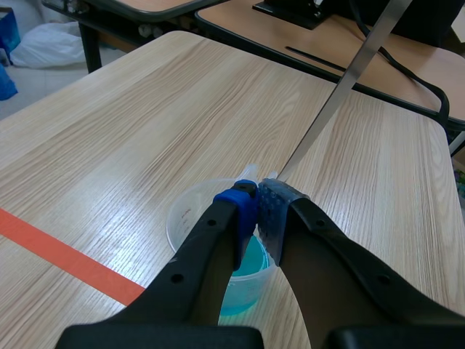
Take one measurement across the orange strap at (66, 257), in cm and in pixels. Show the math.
Real size ≈ 2.0 cm
Edges: (61, 268), (72, 248)
Size in the image = √((72 − 61)² + (268 − 248)²) = 23 px
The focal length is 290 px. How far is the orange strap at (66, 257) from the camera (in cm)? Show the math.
Depth = focal length × real size / size in the image = 290 × 2.0 / 23 = 25.2 cm
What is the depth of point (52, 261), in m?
0.261
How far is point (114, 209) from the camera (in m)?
0.310
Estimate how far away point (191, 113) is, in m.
0.448
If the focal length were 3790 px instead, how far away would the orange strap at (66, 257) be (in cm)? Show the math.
Depth = focal length × real size / size in the image = 3790 × 2.0 / 23 = 329.6 cm
